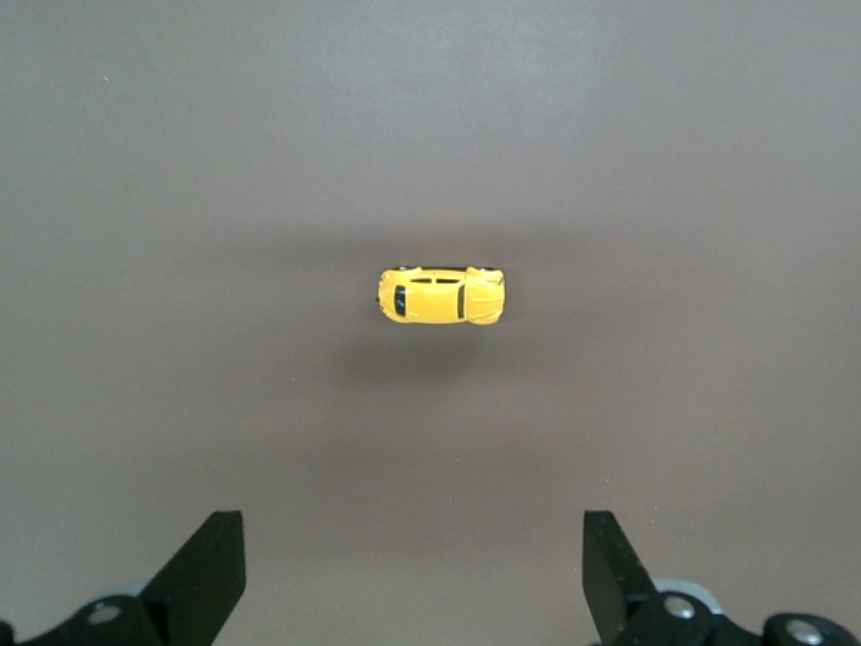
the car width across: 1.8 inches.
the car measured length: 4.1 inches.
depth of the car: 18.3 inches.
